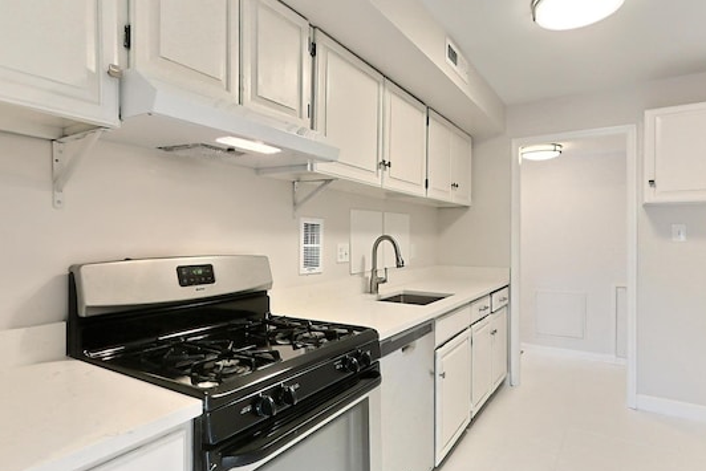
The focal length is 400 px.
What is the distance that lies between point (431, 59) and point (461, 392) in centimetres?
180

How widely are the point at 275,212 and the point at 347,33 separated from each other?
2.82 ft

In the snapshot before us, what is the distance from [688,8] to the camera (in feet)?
6.18

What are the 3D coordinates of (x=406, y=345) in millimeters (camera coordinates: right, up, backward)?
(234, -472, -1703)

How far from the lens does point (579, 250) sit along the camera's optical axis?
13.3 feet

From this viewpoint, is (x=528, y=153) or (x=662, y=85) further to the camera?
(x=528, y=153)

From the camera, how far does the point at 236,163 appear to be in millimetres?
1699

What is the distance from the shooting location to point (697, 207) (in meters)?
2.62

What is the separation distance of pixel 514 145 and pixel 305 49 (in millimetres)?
2266

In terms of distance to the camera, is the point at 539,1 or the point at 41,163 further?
the point at 539,1

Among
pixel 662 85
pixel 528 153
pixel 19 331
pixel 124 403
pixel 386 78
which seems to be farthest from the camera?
pixel 528 153

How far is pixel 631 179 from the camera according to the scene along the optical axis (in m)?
2.85

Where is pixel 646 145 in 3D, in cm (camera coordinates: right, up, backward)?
(200, 61, -261)

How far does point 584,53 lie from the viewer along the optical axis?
2380mm

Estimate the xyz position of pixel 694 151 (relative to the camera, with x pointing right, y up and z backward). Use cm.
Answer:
(220, 54, -244)

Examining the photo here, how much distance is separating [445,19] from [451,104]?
635 millimetres

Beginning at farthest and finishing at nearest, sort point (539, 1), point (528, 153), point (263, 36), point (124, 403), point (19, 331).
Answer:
point (528, 153), point (539, 1), point (263, 36), point (19, 331), point (124, 403)

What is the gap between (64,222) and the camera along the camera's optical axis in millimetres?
1268

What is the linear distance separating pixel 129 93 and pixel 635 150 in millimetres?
3177

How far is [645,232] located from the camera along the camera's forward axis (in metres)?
2.80

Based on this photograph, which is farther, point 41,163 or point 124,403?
point 41,163

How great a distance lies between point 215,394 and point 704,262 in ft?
10.5

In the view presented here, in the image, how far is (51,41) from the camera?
97 centimetres
